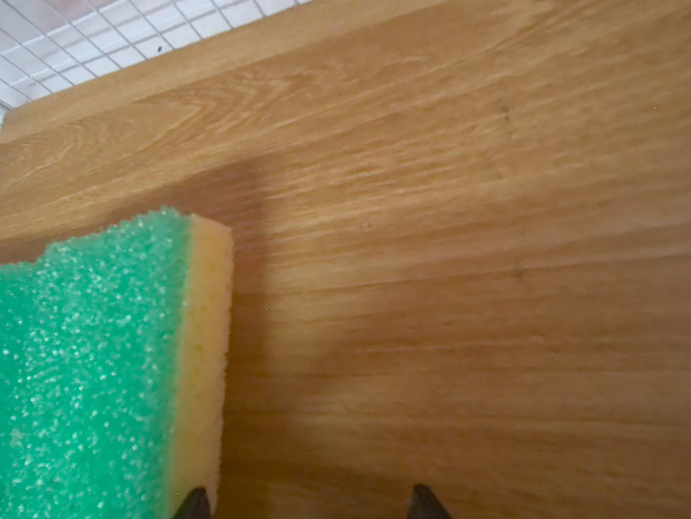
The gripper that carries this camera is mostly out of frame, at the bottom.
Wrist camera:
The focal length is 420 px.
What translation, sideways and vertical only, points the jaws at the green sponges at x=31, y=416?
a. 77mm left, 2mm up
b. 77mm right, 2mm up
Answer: a. 77mm left, 2mm up
